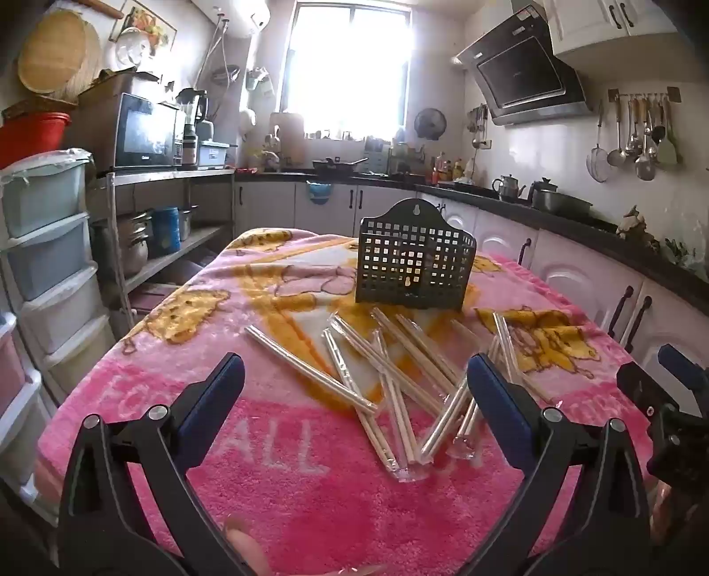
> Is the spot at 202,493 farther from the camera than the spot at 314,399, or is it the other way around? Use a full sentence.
In terms of distance to the camera, between the spot at 202,493 and the spot at 314,399 the larger belongs to the spot at 314,399.
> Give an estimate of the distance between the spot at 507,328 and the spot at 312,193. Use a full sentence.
Measured in 3D, the distance from the spot at 507,328 to the spot at 312,193 is 1.514 metres.
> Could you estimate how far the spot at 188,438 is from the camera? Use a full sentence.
The estimated depth of the spot at 188,438 from the camera is 0.058 metres.
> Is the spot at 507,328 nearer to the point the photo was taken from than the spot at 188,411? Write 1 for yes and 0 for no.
0
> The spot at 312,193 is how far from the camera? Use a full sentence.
Measured from the camera, the spot at 312,193 is 1.653 metres away.
